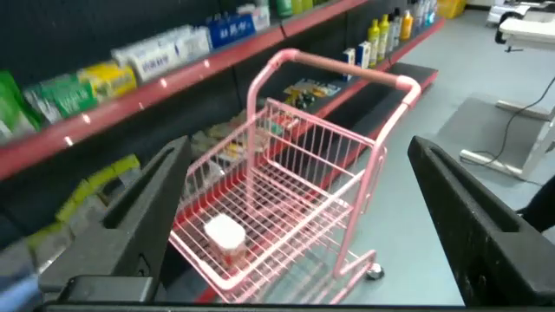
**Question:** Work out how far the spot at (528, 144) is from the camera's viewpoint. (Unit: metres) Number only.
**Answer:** 1.596

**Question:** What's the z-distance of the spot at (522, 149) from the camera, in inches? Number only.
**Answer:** 62.0

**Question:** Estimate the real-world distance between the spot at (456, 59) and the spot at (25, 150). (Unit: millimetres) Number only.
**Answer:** 2744

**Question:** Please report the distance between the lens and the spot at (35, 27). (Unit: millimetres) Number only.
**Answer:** 732

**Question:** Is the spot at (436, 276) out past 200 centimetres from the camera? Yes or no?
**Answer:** no

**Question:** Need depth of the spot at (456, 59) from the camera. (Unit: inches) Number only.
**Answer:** 90.5

